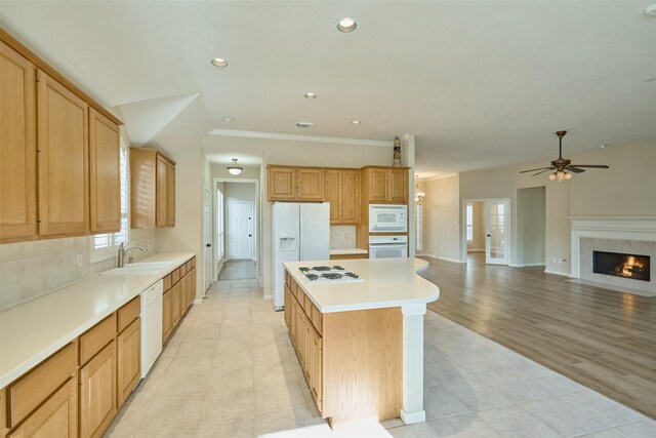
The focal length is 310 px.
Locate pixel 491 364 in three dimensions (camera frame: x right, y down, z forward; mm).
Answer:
(1565, 1394, 2973)

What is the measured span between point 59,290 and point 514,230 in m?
9.86

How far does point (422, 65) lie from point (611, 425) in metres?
3.11

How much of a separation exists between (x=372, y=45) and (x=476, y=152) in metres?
5.10

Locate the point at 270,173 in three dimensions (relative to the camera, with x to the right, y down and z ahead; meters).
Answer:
(-0.93, -0.73, 5.01)

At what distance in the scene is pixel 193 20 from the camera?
7.14 feet

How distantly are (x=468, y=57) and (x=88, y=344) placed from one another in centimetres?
350

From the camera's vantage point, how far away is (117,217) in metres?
2.67

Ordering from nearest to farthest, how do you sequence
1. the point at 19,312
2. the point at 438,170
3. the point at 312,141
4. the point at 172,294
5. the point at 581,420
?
the point at 19,312 → the point at 581,420 → the point at 172,294 → the point at 312,141 → the point at 438,170

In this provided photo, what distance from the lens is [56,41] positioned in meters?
2.00

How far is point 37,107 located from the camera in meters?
1.67

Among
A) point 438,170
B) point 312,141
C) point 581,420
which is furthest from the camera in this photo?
point 438,170

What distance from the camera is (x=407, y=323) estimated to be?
210cm

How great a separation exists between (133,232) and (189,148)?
5.66 ft

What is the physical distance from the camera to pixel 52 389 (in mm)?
1422

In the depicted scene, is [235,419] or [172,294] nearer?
[235,419]

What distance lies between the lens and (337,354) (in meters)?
2.05

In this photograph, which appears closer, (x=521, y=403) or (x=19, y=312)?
(x=19, y=312)

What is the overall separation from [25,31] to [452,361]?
4.09 metres

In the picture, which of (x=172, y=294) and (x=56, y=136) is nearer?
(x=56, y=136)

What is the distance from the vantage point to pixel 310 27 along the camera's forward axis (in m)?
2.30

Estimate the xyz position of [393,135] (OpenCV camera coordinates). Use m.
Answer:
(1.13, -1.44, 5.37)

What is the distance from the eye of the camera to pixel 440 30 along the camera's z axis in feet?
7.66
